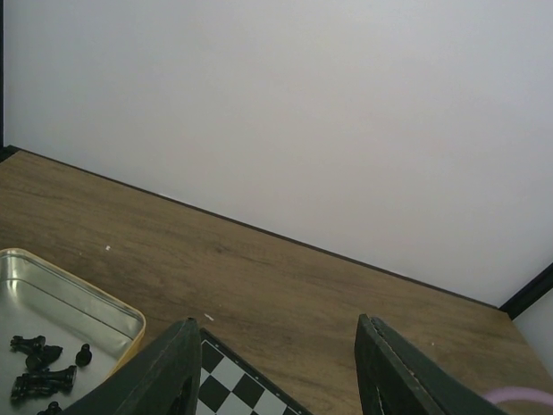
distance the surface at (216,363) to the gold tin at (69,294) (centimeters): 19.2
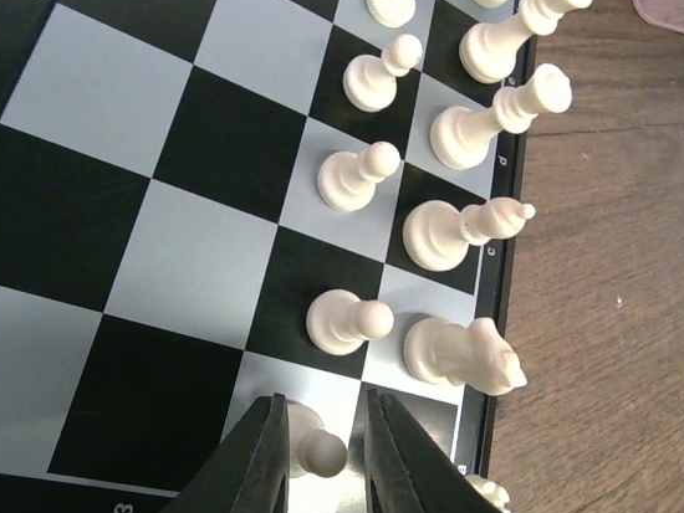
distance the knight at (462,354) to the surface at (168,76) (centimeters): 9.5
